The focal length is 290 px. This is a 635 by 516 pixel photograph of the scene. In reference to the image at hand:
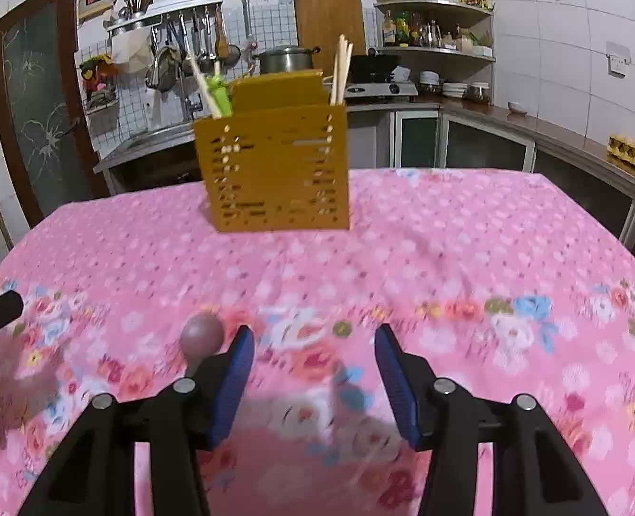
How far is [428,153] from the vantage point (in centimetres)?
135.3

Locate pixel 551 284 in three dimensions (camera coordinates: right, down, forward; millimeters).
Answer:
(219, 26, 206)

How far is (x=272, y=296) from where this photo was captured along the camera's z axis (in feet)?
0.76

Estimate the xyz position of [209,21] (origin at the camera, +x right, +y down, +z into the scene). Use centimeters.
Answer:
(-53.4, -117.9, 101.8)

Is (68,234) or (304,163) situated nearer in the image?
(304,163)

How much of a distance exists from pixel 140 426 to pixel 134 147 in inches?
44.35

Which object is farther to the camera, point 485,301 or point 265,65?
point 265,65

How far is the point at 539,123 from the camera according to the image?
984 millimetres

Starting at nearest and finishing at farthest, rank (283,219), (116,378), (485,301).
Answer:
(116,378) < (485,301) < (283,219)

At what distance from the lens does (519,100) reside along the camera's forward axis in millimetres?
1218

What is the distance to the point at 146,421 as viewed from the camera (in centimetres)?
6.4

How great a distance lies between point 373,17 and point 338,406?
201.5 cm

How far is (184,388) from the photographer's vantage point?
73 millimetres

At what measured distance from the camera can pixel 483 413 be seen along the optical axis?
0.07m

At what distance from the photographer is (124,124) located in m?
1.16

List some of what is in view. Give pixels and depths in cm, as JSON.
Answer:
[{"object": "green utensil", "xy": [219, 92], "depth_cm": 28.3}, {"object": "pink flowered table", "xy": [454, 264], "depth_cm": 24.2}, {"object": "spoon", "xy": [200, 335], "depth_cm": 19.0}, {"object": "pot", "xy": [286, 58], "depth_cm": 103.1}, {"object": "yellow slotted utensil holder", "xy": [275, 174], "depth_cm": 27.8}]

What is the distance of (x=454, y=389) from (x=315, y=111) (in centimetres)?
24.2

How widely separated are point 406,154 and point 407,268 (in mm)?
1226
